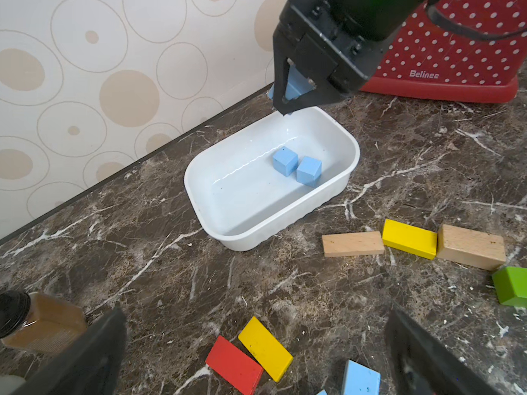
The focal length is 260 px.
Query: Suppose a half-photo thumbnail must include the cube located at x=520, y=285. Which half, right or left, should it show?
Result: right
Query: Would taping a card over the left half of the image leave the cube located at x=520, y=285 mostly uncovered?
Result: yes
